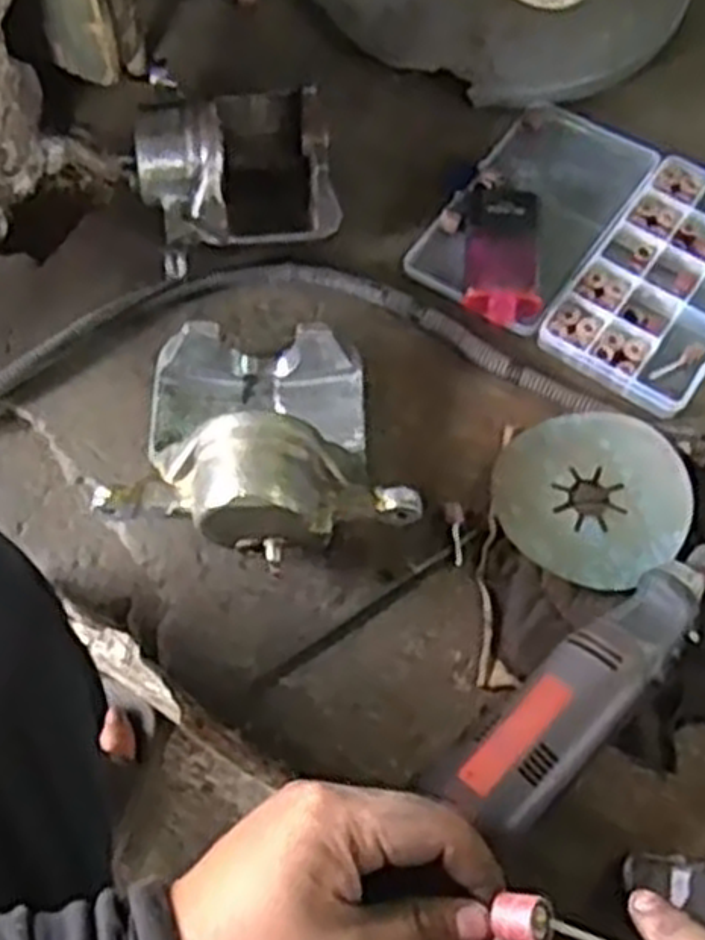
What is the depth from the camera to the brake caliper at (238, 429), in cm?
61.1
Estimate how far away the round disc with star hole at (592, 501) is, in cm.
61.7
